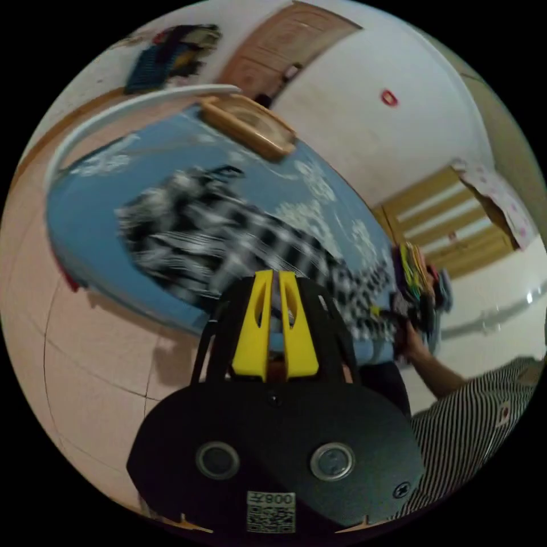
<question>what is distance of the surface at (252, 234) to the camera
A rough figure will do.</question>
<answer>Roughly 36 centimetres</answer>
<question>From the camera, how far is the surface at (224, 162)? A rough figure will do.</question>
<answer>Roughly 40 centimetres</answer>
<question>depth of the surface at (183, 232)
A rough figure will do.</question>
<answer>Roughly 26 centimetres</answer>
<question>need distance the surface at (252, 234) to the surface at (224, 162)
A rough figure will do.</question>
<answer>Roughly 28 centimetres</answer>
<question>Would you say the surface at (390, 209) or the surface at (315, 143) is farther from the camera?</question>
<answer>The surface at (390, 209)</answer>
<question>Checking: how far is the surface at (235, 188) from my camera right now? A rough figure will do.</question>
<answer>Roughly 40 centimetres</answer>
<question>Depth to the surface at (320, 137), please. A rough figure will do.</question>
<answer>Roughly 192 centimetres</answer>
